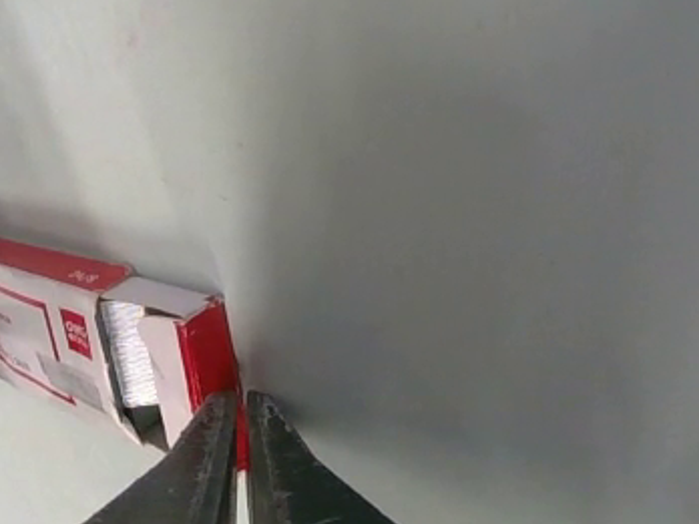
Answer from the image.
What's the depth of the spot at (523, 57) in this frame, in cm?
9
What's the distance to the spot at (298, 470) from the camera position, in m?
0.10
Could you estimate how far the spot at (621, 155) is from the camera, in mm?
89
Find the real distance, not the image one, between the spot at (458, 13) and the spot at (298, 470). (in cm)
6
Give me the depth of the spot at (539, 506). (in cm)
12
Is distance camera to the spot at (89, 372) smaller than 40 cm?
Yes.
